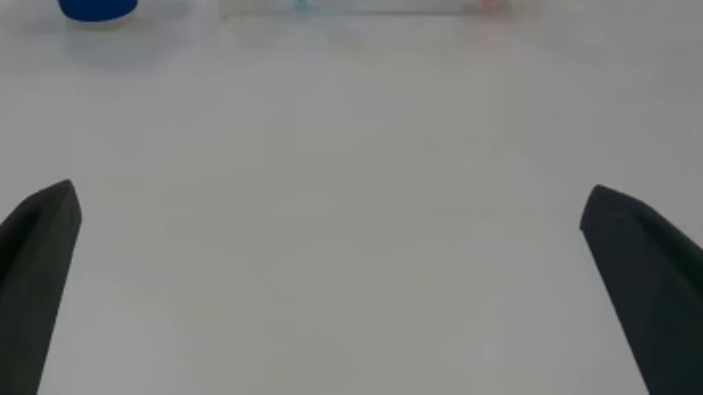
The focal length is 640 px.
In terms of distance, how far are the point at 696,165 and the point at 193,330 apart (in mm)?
299

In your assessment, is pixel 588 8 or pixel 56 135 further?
pixel 588 8

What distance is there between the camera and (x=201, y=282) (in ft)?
0.961

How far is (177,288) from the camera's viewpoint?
288 millimetres

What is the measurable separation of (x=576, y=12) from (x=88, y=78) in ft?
1.240

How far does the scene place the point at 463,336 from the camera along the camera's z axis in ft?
0.927

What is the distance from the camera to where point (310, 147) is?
1.242ft

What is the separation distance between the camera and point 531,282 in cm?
31.0

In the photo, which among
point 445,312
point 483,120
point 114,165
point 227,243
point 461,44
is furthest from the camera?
point 461,44

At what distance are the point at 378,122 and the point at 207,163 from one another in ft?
0.361

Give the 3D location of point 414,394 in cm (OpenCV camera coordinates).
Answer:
(2.5, 7.9, 25.8)

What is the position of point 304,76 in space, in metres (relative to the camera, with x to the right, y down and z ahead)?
(-0.033, -0.082, 0.438)

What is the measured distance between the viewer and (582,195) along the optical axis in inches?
14.25

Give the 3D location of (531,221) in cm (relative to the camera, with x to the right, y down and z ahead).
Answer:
(9.2, 1.3, 34.3)

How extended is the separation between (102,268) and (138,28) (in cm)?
24.8

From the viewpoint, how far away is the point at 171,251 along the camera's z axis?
307 mm

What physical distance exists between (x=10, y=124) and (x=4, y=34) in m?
0.125

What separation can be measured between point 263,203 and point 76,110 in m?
0.149

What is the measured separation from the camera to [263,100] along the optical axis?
0.413 m

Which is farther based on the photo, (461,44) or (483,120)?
(461,44)

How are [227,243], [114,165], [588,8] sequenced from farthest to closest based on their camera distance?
[588,8] > [114,165] > [227,243]

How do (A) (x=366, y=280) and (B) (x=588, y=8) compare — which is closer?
(A) (x=366, y=280)

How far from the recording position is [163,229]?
1.042 ft
